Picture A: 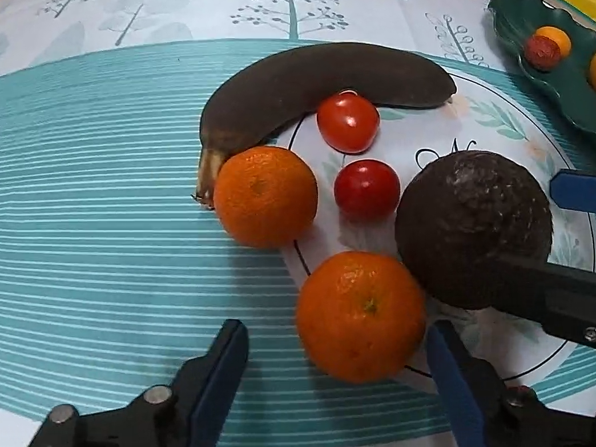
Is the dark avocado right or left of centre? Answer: right
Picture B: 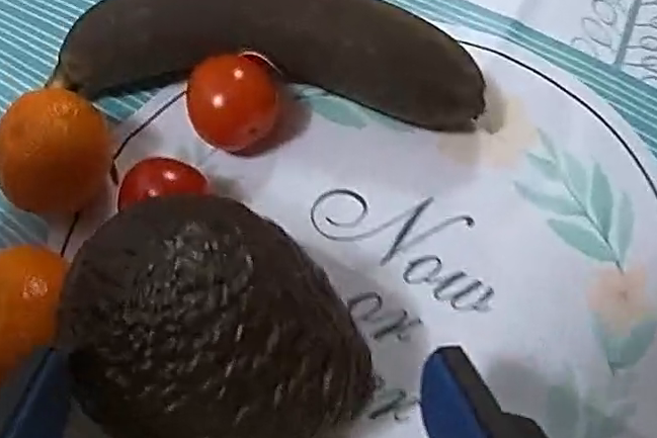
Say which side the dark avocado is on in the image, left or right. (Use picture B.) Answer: left
